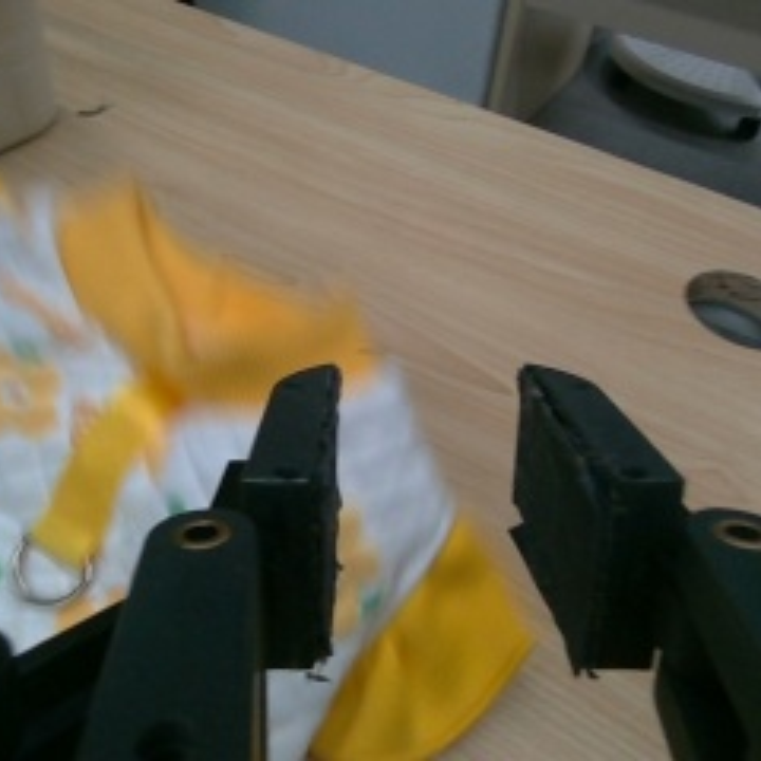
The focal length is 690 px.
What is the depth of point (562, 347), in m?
0.264
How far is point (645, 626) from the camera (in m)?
0.077
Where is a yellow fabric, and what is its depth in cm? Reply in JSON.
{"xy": [432, 670], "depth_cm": 17.3}
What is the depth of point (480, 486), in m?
0.219
